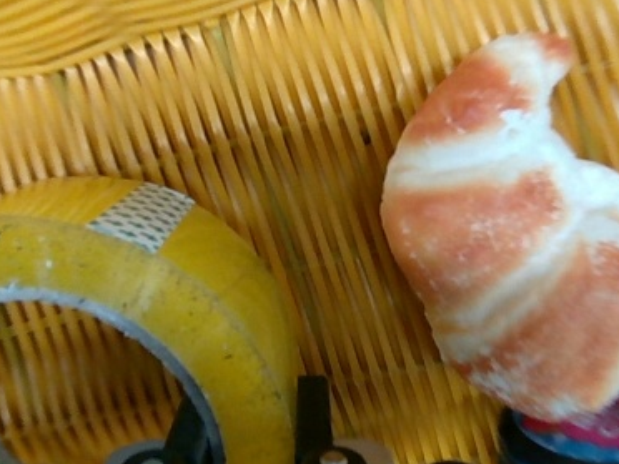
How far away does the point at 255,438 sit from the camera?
13.3 cm

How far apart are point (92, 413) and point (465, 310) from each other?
0.121 meters

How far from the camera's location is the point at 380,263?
0.187 metres

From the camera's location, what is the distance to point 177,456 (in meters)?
0.124

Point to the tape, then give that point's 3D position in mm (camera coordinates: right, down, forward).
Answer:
(80, 275), at (-44, 8, 123)

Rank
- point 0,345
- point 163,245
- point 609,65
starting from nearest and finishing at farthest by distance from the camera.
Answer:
1. point 163,245
2. point 609,65
3. point 0,345

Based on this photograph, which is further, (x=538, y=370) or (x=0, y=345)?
(x=0, y=345)

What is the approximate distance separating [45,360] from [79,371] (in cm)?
1.1

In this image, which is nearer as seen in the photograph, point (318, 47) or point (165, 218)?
point (165, 218)

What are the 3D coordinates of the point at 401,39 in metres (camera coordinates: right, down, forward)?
(0.025, -0.052, 0.170)

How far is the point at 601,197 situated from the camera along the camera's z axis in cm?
15.0

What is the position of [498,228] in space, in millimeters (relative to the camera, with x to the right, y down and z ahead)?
(41, -1, 142)

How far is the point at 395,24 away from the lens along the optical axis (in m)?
0.169

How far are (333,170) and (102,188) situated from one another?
0.208 ft

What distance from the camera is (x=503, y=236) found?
0.467ft

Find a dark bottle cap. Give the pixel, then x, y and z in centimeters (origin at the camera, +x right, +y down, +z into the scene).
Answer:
(604,463), at (7.1, 5.6, 16.1)

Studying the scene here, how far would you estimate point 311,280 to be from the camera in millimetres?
188

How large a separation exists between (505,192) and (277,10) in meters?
0.078

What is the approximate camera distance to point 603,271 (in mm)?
141

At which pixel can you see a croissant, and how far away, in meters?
[564,256], 0.142 meters
